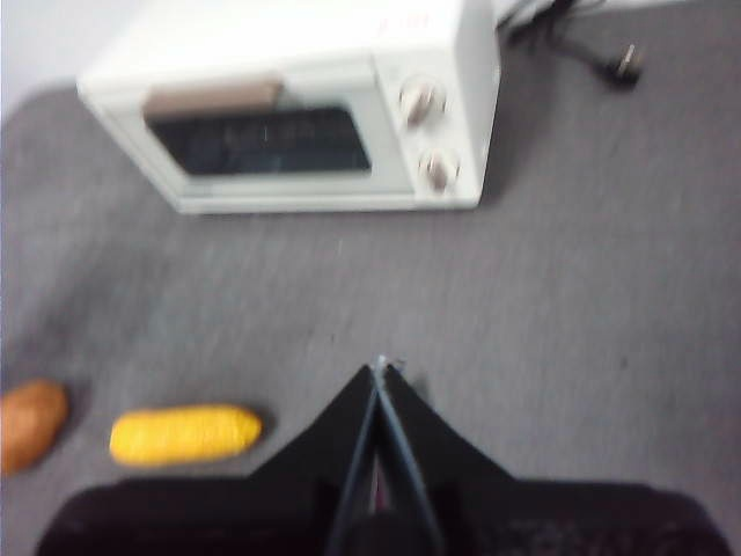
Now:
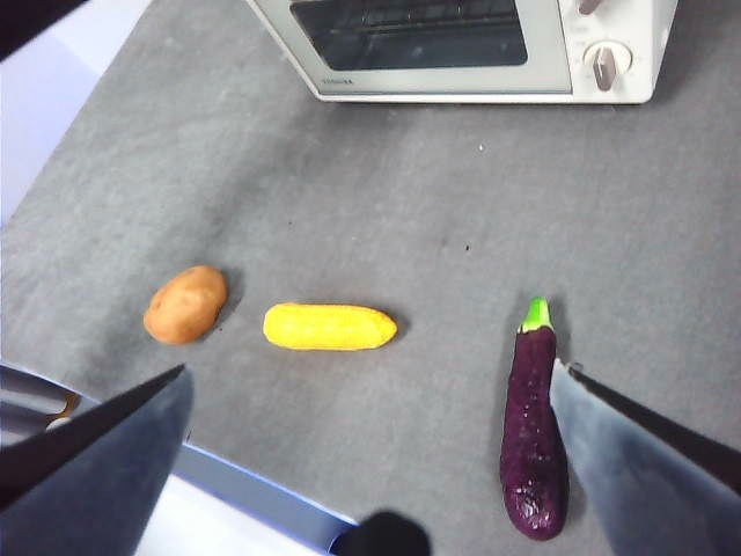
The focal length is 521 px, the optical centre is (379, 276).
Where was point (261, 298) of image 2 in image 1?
[109, 411]
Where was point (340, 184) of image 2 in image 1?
[203, 287]
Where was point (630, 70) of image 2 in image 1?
[458, 175]
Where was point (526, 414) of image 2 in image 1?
hidden
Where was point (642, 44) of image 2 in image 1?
[464, 153]
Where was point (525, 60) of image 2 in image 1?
[371, 168]
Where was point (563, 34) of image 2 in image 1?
[399, 145]
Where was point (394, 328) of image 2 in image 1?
[258, 427]
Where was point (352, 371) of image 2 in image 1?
hidden
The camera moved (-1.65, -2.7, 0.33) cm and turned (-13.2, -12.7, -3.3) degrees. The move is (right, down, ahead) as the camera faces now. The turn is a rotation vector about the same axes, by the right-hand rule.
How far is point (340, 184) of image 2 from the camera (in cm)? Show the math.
Match in image 1: (203, 287)
Lens distortion: small
With the camera's turn undone = (203, 287) rotated by (13.2, 12.7, 3.3) degrees = (325, 161)
Shift in y = 161 - 184 = -23 px
Pixels from centre = 161 - 276 = -115 px
Depth = (focal length * move down - pixels from centre * move ahead) / shift = (521 * (-2.7) - (-115) * 0.33) / (-23) = (-1406.7 - (-37.95)) / (-23) = -1368.75 / (-23) = 59.5 cm
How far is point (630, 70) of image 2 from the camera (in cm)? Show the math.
Match in image 1: (458, 175)
Lens distortion: small
With the camera's turn undone = (458, 175) rotated by (13.2, 12.7, 3.3) degrees = (605, 39)
Shift in y = 39 - 70 = -31 px
Pixels from centre = 39 - 276 = -237 px
Depth = (focal length * move down - pixels from centre * move ahead) / shift = (521 * (-2.7) - (-237) * 0.33) / (-31) = (-1406.7 - (-78.21)) / (-31) = -1328.49 / (-31) = 42.9 cm
